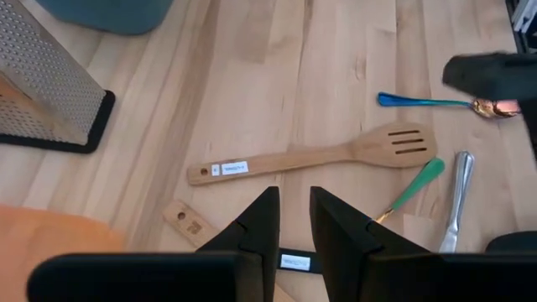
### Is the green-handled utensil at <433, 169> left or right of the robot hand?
right

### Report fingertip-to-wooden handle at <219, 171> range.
around 19.3 centimetres

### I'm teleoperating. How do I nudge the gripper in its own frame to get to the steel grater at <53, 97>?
left: 19.7 centimetres / up: 2.2 centimetres / forward: 13.6 centimetres

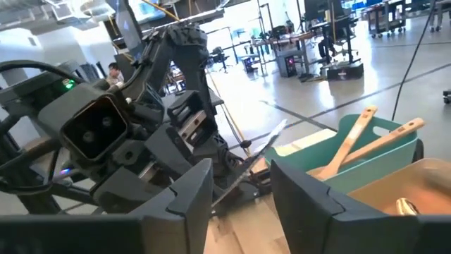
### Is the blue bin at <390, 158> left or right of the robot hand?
right

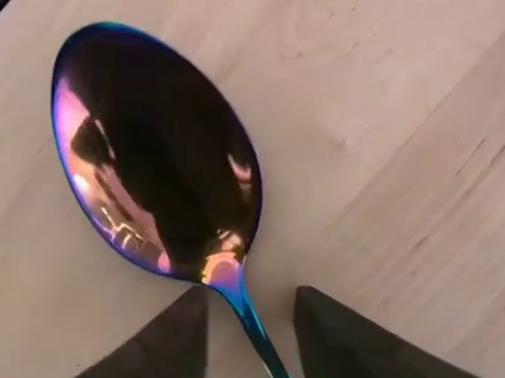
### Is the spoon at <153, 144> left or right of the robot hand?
left

